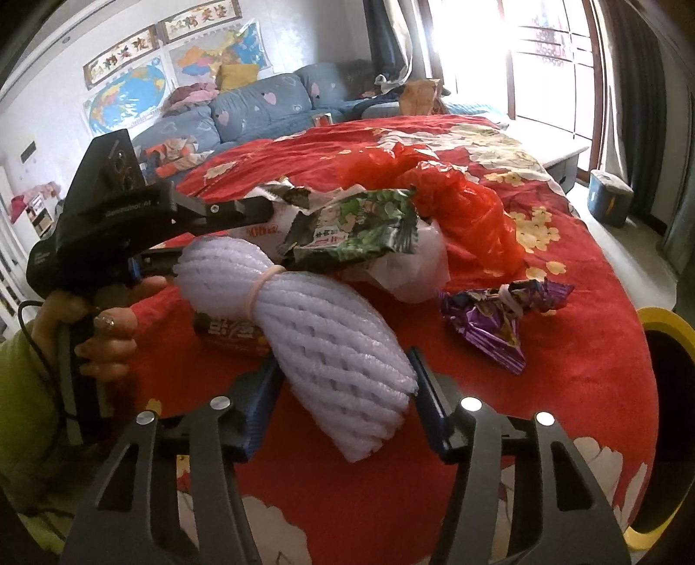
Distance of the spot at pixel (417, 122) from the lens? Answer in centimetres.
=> 50.8cm.
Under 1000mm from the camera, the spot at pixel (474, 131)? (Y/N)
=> Y.
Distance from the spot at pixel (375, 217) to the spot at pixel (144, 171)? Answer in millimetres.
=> 2211mm.
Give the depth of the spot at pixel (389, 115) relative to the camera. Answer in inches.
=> 60.6in.
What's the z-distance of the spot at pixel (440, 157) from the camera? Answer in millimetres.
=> 307mm.
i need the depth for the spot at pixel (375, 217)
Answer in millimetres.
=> 120mm.
